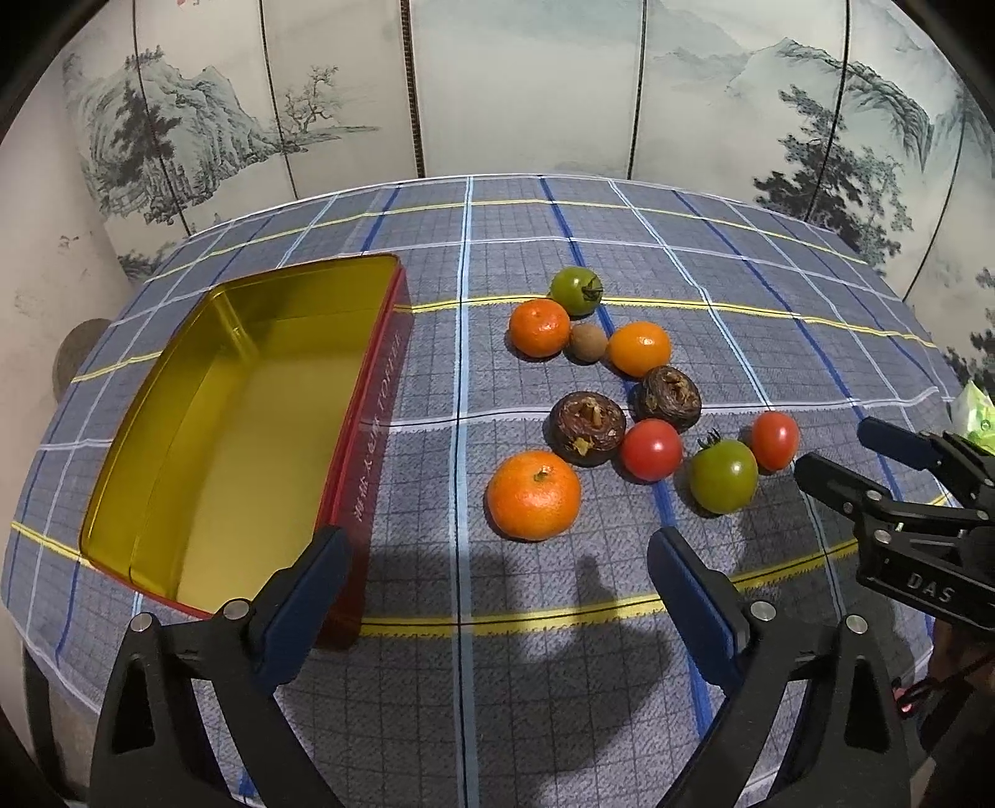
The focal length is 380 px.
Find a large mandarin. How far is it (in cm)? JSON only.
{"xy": [533, 496], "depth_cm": 15.2}
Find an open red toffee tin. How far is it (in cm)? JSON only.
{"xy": [249, 404], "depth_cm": 22.3}
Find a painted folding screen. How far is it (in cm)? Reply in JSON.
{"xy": [498, 94], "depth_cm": 59.7}
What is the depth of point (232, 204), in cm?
88.6
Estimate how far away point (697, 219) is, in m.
0.404
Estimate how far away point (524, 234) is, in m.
0.351
